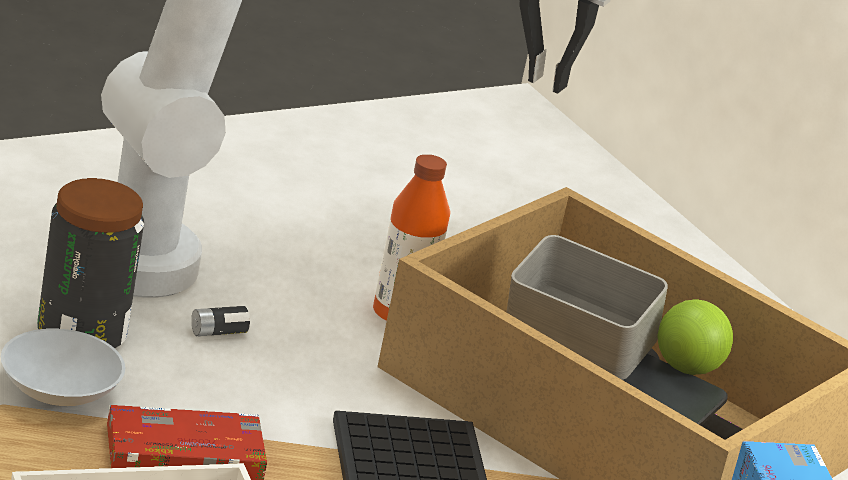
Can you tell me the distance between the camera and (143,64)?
8.566 ft

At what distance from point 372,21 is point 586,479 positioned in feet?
7.80

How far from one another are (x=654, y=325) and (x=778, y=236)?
1.103 feet

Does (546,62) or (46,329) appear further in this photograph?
(546,62)

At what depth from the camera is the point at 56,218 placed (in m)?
2.50

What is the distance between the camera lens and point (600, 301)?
2639mm

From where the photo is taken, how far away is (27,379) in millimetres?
2485

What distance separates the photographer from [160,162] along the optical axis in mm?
2586

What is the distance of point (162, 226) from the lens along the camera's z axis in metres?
2.65

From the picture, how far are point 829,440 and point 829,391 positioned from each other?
0.07 m

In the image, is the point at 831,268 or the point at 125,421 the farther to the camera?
the point at 831,268

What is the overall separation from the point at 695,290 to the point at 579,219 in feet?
0.48

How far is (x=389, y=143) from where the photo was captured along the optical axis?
303.1cm

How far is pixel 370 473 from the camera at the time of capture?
243.6 centimetres

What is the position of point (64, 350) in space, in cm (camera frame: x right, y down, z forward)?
(-32.8, 10.1, 251.9)

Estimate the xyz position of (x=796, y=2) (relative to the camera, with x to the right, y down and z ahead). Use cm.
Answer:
(37.9, -24.1, 280.4)

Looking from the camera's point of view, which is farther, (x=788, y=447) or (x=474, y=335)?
(x=474, y=335)
